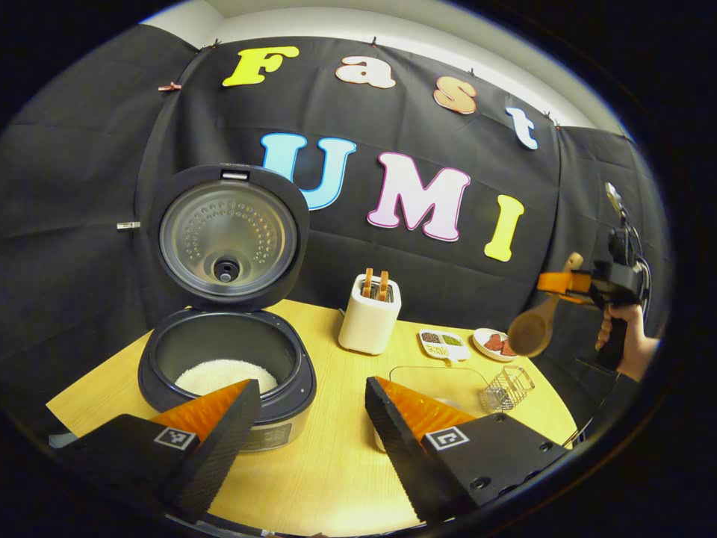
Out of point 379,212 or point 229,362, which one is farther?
point 379,212

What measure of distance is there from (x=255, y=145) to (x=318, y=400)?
880mm

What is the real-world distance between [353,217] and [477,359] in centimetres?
64.8

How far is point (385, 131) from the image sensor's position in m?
0.710

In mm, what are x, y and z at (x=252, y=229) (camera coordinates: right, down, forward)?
(-147, -65, 307)

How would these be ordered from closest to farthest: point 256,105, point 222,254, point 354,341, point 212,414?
point 212,414, point 222,254, point 354,341, point 256,105

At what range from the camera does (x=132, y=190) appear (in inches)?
21.20

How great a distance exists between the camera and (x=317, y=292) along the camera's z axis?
80.9 cm

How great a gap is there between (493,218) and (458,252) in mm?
223

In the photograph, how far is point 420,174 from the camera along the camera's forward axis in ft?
2.476

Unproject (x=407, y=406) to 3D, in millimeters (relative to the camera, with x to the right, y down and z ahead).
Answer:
(29, 78, 101)

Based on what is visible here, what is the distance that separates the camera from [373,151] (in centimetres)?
72.5

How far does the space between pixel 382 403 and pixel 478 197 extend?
2.938 feet

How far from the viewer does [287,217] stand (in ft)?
1.007

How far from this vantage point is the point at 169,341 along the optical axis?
9.50 inches

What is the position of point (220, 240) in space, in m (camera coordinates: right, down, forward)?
(-0.196, -0.049, 0.299)

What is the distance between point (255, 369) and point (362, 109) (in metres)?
0.940

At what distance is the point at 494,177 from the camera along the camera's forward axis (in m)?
0.767

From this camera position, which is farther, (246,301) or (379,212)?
(379,212)

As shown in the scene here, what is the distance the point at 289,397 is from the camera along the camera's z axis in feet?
0.710

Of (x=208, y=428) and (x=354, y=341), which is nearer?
(x=208, y=428)

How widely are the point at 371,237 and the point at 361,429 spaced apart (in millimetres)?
630

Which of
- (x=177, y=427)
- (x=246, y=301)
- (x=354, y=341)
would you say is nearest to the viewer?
(x=177, y=427)
